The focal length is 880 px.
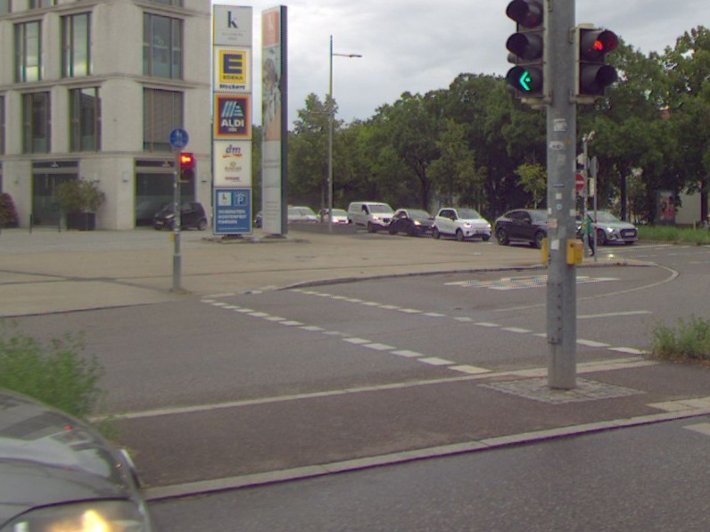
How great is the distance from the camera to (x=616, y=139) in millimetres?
54359

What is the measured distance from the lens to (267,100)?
3783 cm

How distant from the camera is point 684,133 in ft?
192

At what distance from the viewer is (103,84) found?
46.9 metres

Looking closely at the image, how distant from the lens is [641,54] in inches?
2224

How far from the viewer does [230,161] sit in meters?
37.7

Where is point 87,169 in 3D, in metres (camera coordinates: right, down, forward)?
(-14.16, -5.01, 48.04)

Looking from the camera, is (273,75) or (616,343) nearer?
(616,343)

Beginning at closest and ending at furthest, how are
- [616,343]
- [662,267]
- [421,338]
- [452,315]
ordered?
[616,343]
[421,338]
[452,315]
[662,267]

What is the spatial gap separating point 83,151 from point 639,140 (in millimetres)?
33218

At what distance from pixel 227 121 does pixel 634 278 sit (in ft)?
75.3

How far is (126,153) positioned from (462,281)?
107ft

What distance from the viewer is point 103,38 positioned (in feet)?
153

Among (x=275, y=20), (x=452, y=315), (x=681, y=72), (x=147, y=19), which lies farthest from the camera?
(x=681, y=72)

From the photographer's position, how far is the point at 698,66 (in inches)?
2545

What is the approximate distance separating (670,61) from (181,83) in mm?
39395

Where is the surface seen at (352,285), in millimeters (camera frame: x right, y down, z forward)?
(-15, 369, 17958)

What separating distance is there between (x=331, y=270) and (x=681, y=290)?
8454 millimetres

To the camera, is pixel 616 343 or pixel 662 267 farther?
pixel 662 267

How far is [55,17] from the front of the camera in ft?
161

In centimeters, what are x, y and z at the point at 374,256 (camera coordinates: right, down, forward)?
(59, -28, 2610)

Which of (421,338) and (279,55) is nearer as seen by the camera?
(421,338)

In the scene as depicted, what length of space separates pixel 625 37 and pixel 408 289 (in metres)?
49.1
